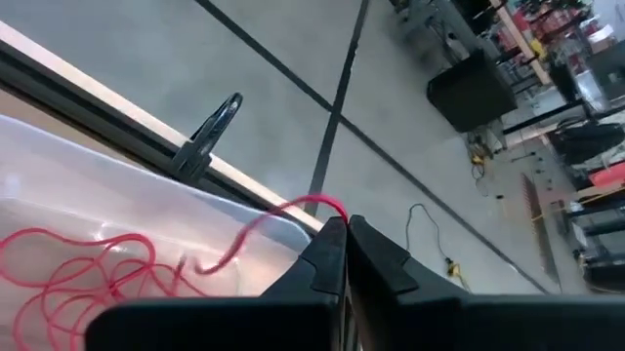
Query: please estimate depth for the spot at pixel column 161, row 34
Answer in metres.
Result: Approximately 1.31m.
Query: Less than 2m from the camera: is that where the spot at pixel column 459, row 165 is? Yes or no?
Result: No.
Query: For the spot at pixel column 505, row 68 and the spot at pixel column 311, row 25, which is farther from the camera?
Result: The spot at pixel column 505, row 68.
Query: Does the spot at pixel column 452, row 132 appear closer to the camera than the spot at pixel column 147, row 142 in this picture? Yes or no?
Result: No.
Query: how far away is the spot at pixel column 395, row 147 from the camera in this shot
Answer in metres.
Result: Approximately 2.25m.
